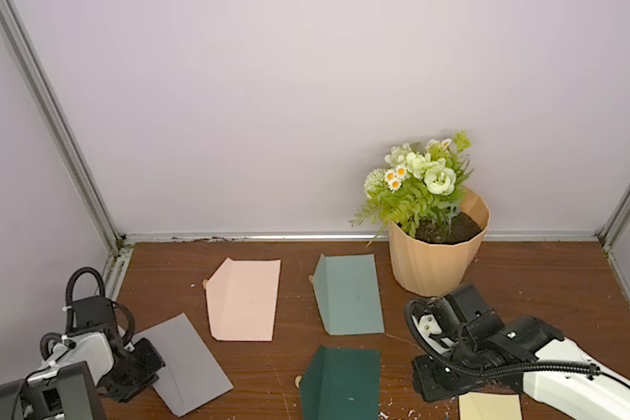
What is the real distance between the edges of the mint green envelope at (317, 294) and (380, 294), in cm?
13.8
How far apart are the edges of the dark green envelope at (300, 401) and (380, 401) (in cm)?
14.8
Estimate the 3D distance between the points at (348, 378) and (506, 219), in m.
0.55
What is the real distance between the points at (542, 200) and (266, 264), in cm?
64.1
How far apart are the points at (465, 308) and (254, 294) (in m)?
0.60
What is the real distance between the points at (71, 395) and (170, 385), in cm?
48.4
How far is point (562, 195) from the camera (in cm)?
116.3
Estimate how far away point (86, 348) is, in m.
0.65
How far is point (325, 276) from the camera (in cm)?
116.1
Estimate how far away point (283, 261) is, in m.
1.20
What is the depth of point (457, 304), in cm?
64.2
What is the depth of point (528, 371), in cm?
55.9
